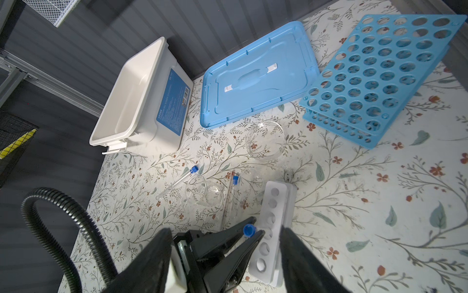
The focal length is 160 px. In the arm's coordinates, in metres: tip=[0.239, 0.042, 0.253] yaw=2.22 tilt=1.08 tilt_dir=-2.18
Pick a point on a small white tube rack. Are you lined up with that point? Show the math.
Small white tube rack: pixel (272, 220)
Where the gripper would land if lowered vertically: (296, 240)
Gap right in the image: about -0.024 m
Gap up in the image: about 0.027 m
Image right, in the arm's axes = (cos(yaw), sin(yaw)) = (cos(2.22), sin(2.22)) = (-0.605, 0.797)
Image up, in the arm's axes = (-sin(yaw), cos(yaw)) = (-0.797, -0.605)
Move = gap right * image right + gap up * image up = -0.024 * (-0.605, 0.797) + 0.027 * (-0.797, -0.605) = (-0.007, -0.035) m
New position = tip + move = (0.239, 0.042) + (-0.007, -0.035) = (0.232, 0.007) m
Length of the move = sqrt((-0.007)^2 + (-0.035)^2) = 0.036 m
Lined up (within 0.02 m)? 0.036 >= 0.02, so no
